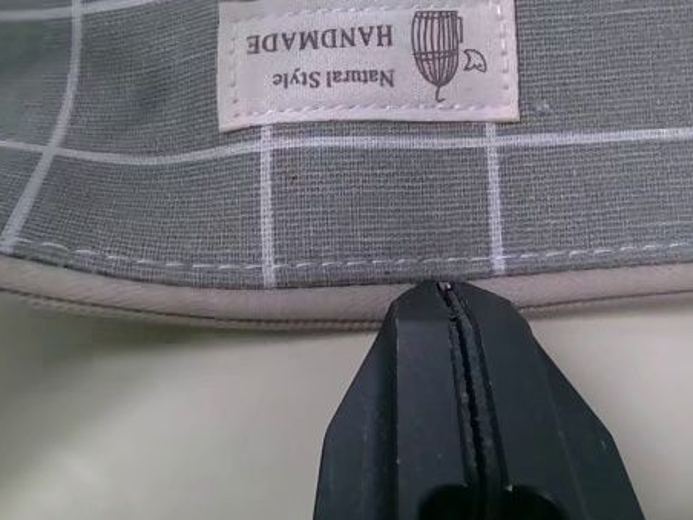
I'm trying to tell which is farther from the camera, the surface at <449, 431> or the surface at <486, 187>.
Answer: the surface at <486, 187>
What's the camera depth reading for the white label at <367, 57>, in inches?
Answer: roughly 4.0 inches
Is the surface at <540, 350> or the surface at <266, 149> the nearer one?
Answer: the surface at <540, 350>
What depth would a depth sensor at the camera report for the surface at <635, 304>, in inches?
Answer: roughly 3.6 inches
